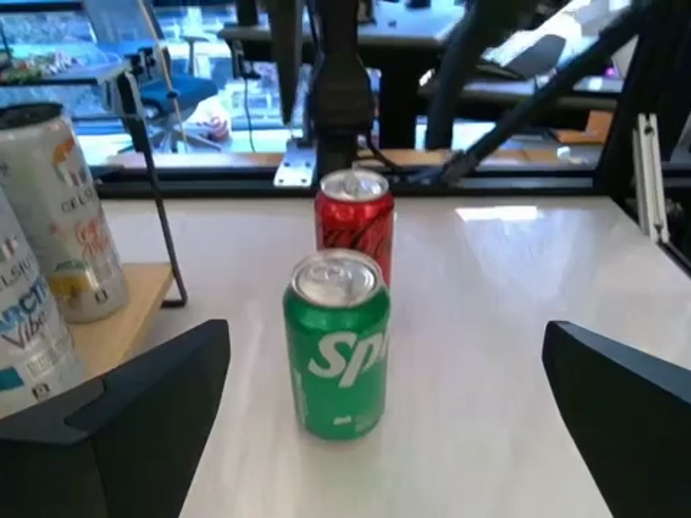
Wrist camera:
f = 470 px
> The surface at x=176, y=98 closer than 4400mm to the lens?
yes
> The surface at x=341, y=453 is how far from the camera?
approximately 31.5cm
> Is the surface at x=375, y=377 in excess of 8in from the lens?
yes
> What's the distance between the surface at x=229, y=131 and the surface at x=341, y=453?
approximately 307.9cm
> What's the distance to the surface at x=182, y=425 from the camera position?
approximately 8.4cm
